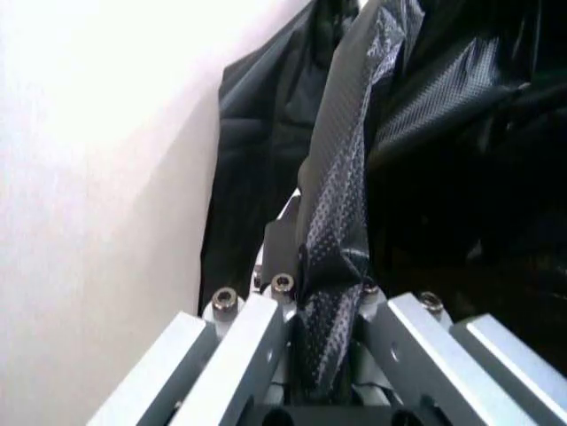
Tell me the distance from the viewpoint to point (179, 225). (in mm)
~378 mm
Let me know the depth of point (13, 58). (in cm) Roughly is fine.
~27 cm
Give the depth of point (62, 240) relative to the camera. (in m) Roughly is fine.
~0.33 m
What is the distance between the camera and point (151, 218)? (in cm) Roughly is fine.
~36 cm
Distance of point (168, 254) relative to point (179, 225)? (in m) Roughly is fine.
~0.03 m
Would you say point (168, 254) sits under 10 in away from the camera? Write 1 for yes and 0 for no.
0
